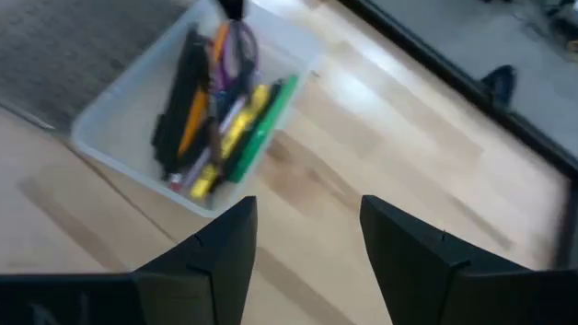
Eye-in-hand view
Tell me: the surface at column 71, row 118 or the surface at column 234, row 258, which is nearer the camera?
=> surface at column 234, row 258
Judge whether the surface at column 535, row 133 lies more than 50 cm away from the camera. (yes/no)
=> no
Which is the more faraway one, the surface at column 517, row 101 or the surface at column 348, row 242?
=> surface at column 517, row 101
Tell me the distance from the viewpoint to the surface at column 470, row 234. Give it in centimeters. Digits only.
=> 31
Is the surface at column 324, row 154 less than 10 cm away from where the picture was taken? (yes/no)
=> no
Using depth, how far is the surface at column 470, row 234 from the surface at column 535, row 133? Give it in centimeters. Digits only.
=> 18
